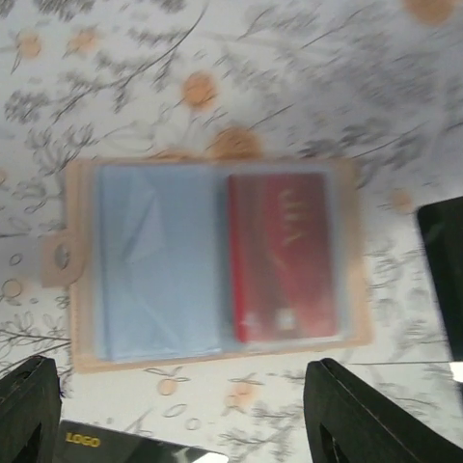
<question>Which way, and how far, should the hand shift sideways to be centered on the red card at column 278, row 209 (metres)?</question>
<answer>0.051 m to the right</answer>
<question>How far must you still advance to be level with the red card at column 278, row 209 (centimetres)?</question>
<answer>about 13.6 cm</answer>
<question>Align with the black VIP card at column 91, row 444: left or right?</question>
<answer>left</answer>
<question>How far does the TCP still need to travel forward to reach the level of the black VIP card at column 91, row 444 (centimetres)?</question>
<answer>about 6.4 cm</answer>
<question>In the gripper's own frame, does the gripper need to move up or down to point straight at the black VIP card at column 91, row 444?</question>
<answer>down</answer>
